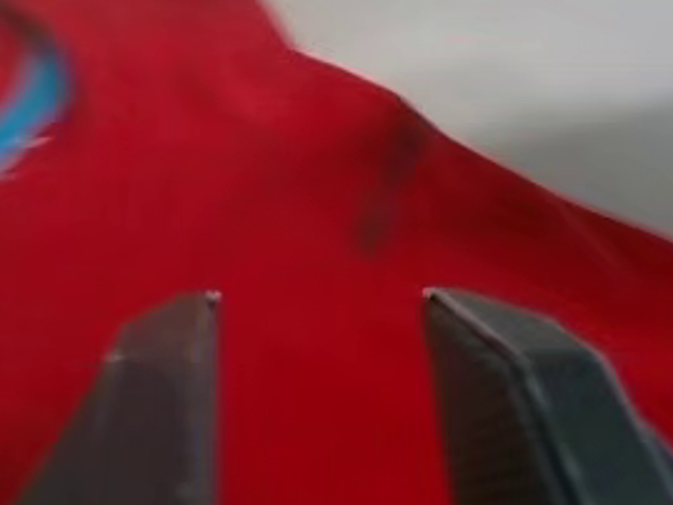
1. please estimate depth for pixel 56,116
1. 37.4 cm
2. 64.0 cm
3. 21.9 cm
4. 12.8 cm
3
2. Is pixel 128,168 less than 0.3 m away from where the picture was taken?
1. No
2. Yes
2
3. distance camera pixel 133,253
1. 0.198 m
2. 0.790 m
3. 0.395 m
1
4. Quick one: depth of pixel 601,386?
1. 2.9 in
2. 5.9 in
1
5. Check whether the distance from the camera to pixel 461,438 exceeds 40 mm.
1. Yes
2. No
1
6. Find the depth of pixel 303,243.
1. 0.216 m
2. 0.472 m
1
